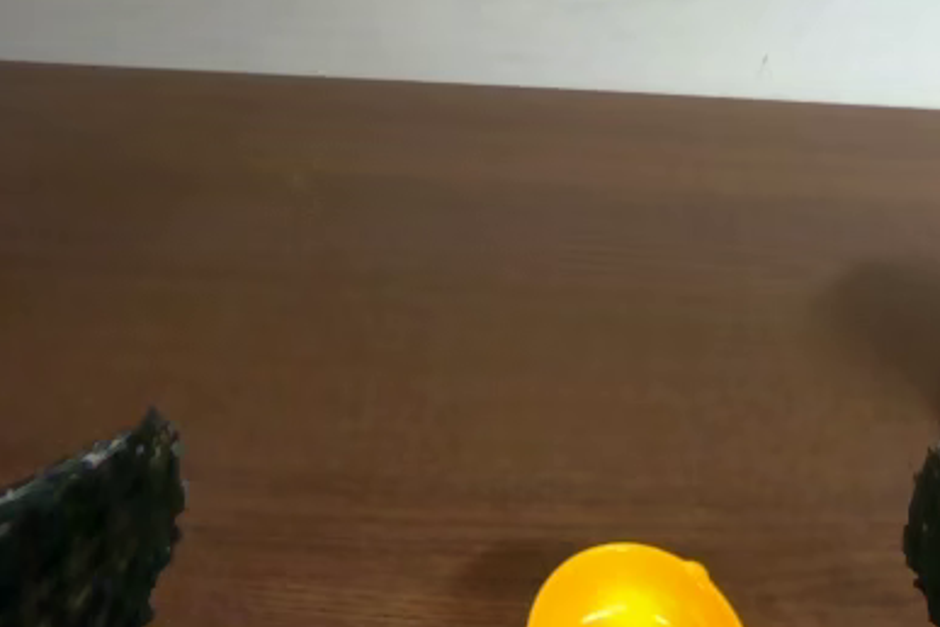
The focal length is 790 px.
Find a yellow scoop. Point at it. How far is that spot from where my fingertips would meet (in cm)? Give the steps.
Where the fingertips would meet: at (551, 477), depth ≈ 9.5 cm
Yellow scoop: at (625, 589), depth ≈ 23.4 cm
Forward = object depth - fingertip depth = 23.4 - 9.5 = 13.9 cm
Right of the fingertips ≈ 2.1 cm
Down from the fingertips ≈ 8.3 cm
Straight-line distance = √(forward² + right² + down²) = √(13.9² + 2.1² + 8.3²) = 16.3 cm
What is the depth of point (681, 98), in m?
0.620
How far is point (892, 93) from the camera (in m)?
0.618
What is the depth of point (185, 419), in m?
0.322
